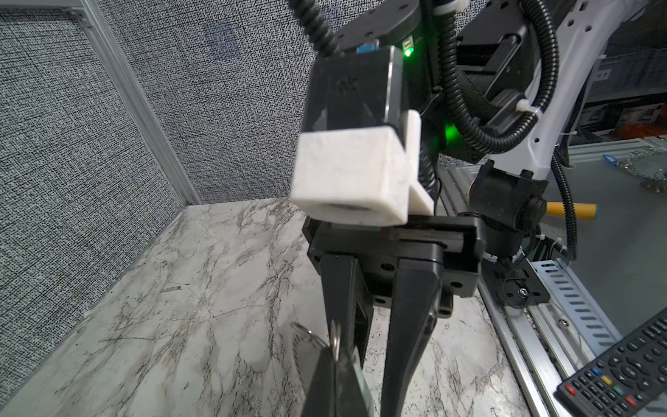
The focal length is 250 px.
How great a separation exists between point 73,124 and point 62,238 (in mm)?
220

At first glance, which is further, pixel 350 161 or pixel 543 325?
pixel 543 325

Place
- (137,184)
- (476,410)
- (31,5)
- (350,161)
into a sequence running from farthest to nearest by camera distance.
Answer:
(137,184)
(31,5)
(476,410)
(350,161)

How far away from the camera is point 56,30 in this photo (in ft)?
1.690

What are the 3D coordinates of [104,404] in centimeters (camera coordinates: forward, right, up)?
(34.0, -31.9, -25.4)

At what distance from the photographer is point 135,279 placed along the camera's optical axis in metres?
0.532

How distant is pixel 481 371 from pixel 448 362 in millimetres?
36

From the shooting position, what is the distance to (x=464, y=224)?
13.0cm

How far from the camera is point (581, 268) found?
0.387m

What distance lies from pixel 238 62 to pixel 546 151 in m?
0.615

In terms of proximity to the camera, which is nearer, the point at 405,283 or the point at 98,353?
the point at 405,283

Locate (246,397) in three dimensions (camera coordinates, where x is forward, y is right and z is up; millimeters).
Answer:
(319, -113, -230)

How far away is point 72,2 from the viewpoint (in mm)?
530

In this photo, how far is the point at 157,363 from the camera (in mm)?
374

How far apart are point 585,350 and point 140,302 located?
0.697 metres

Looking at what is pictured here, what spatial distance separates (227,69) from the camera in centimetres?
60.9

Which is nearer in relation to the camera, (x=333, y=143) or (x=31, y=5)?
(x=333, y=143)

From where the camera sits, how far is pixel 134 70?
628mm

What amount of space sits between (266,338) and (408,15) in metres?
0.397

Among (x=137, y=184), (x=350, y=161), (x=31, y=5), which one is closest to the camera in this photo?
(x=350, y=161)

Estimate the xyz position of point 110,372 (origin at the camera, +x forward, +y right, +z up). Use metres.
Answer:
(0.376, -0.341, -0.234)

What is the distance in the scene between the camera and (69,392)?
0.362 m

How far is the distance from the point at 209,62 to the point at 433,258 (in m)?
0.680
